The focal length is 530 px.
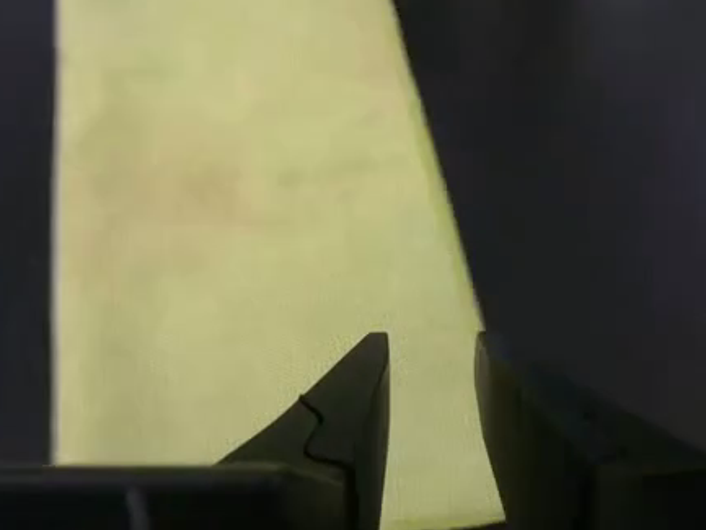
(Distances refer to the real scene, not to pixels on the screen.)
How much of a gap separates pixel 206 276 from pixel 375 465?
0.477 ft

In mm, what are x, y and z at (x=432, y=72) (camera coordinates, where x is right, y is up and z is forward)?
(36, 87, 237)

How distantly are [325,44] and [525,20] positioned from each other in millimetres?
95

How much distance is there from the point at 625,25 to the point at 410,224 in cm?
14.6

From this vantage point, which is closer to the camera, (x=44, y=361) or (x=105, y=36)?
(x=44, y=361)

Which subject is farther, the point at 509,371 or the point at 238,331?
the point at 238,331

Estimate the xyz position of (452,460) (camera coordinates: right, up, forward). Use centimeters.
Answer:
(3.5, -6.8, 18.1)

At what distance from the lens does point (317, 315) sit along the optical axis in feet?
0.660

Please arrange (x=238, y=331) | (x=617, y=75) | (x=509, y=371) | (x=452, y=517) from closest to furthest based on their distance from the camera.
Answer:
(x=509, y=371) → (x=452, y=517) → (x=238, y=331) → (x=617, y=75)

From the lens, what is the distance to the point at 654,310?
7.71 inches

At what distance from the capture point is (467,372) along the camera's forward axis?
19.1 centimetres

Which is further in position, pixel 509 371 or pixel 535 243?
pixel 535 243

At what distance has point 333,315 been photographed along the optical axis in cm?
20.1

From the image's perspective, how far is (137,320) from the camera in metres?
0.204

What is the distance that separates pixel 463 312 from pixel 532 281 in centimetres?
3.0

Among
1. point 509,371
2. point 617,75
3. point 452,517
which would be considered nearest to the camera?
point 509,371

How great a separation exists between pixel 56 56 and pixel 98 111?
4.1 centimetres

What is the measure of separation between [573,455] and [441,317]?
13.8 centimetres

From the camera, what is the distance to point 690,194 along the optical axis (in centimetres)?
21.0

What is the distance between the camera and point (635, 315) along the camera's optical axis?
19.6 centimetres

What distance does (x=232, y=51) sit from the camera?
245 millimetres

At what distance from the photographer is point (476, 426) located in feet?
0.604

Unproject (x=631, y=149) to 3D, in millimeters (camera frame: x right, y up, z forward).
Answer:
(120, 50, 219)
